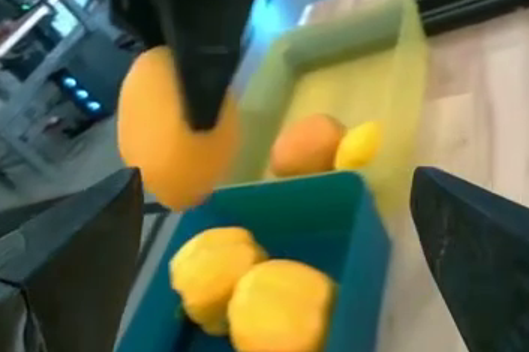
Nudging the lemon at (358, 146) so it sits nearer the image's vertical centre line means moving it which way, left or right?
A: right B: left
B

If the arm picks up objects in order from the right of the image to the left, which does it grab first, the lemon or the yellow pepper at (222, 252)?
A: the yellow pepper B: the lemon
B

Which of the lemon or the yellow pepper at (222, 252) survives longer if the picture is cropped downward from its top?
A: the yellow pepper B: the lemon
A

For a loop over y counting down from height-1 in top-left-origin pixel coordinates, which is reached first, the lemon or the yellow pepper at (222, 252)?
A: the lemon B: the yellow pepper
B

